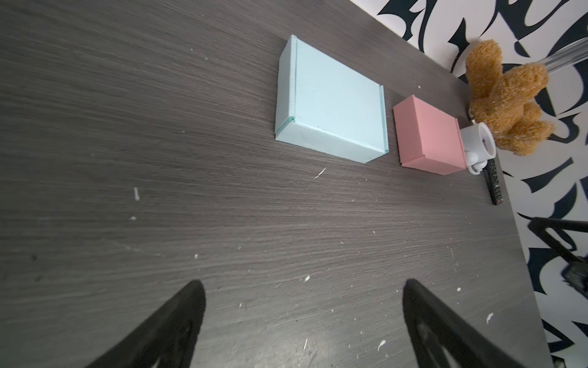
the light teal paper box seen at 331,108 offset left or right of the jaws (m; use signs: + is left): -0.039
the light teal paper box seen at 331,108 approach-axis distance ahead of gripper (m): 0.193
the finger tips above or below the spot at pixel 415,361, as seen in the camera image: above
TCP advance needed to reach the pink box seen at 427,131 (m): 0.284
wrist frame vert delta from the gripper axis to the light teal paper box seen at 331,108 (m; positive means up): 0.045
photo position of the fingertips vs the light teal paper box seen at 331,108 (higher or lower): lower
